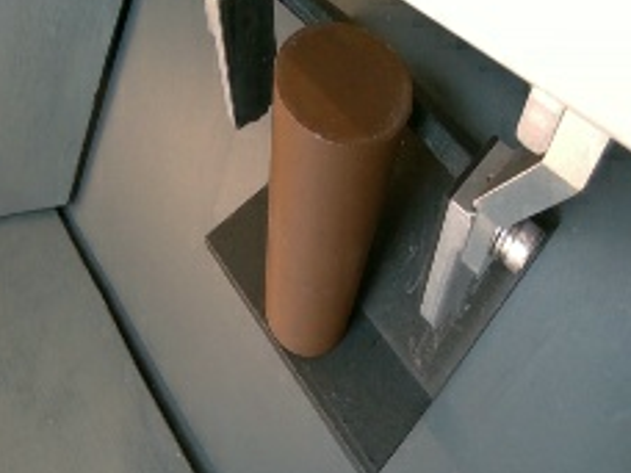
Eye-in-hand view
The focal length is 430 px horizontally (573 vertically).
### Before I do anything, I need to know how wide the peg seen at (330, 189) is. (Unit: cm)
About 3.7 centimetres.

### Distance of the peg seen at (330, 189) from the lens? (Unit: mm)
Somewhere near 123 millimetres.

